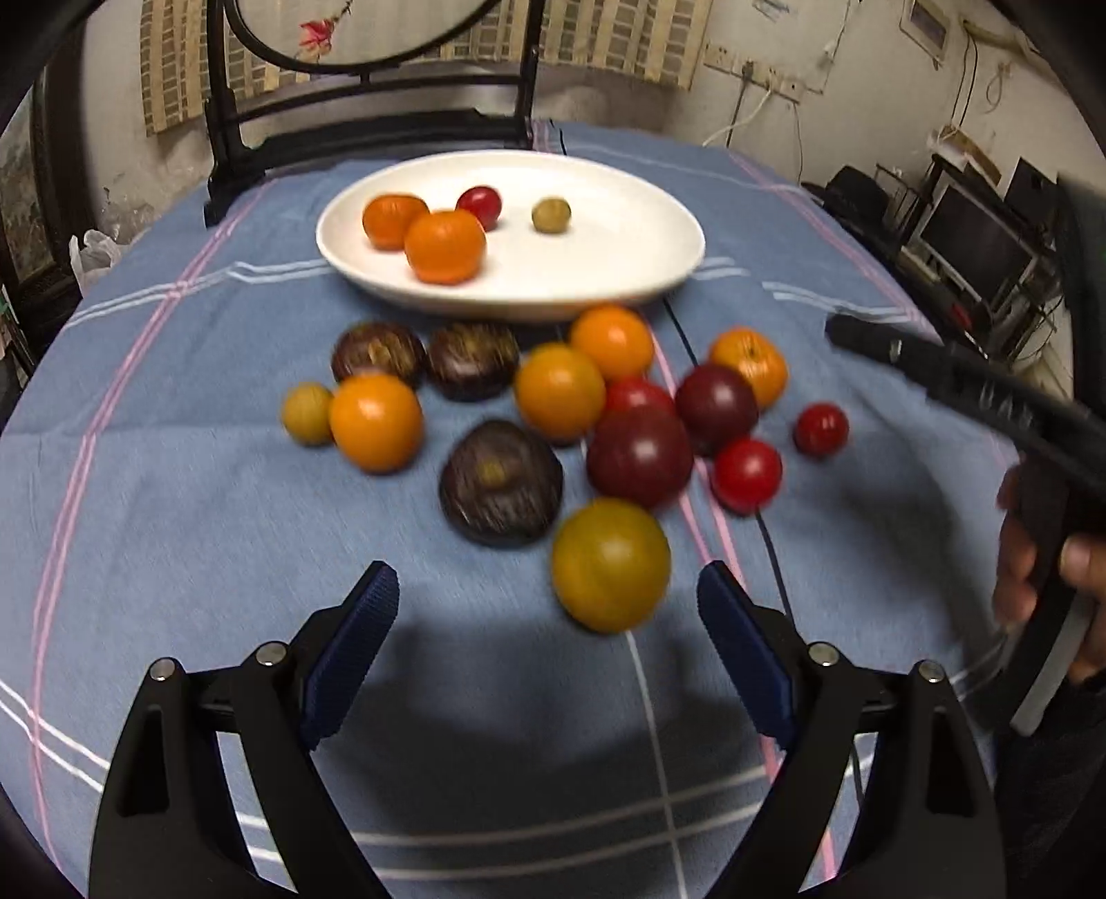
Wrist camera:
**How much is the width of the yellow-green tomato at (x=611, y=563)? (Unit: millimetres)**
36 mm

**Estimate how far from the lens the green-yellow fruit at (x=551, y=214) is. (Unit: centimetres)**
25 cm

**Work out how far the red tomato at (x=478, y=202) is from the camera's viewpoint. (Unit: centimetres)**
24 cm

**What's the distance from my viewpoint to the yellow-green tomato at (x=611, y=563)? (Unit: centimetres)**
11 cm

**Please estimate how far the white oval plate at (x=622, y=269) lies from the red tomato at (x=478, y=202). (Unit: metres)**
0.10 m

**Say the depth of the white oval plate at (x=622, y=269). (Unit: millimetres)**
250 mm

